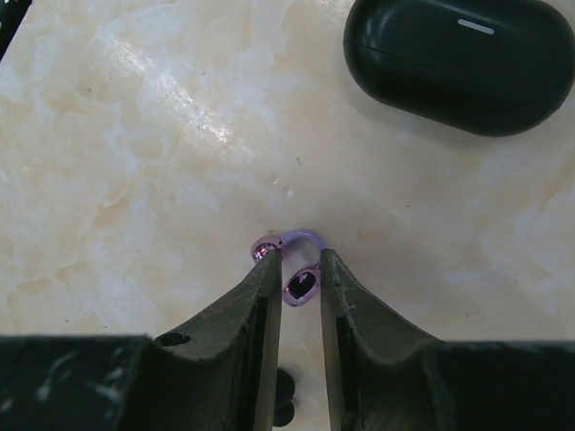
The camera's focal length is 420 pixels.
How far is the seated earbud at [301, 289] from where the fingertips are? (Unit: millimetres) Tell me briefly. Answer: The separation between the fingertips and the seated earbud at [301, 289] measures 21 mm.
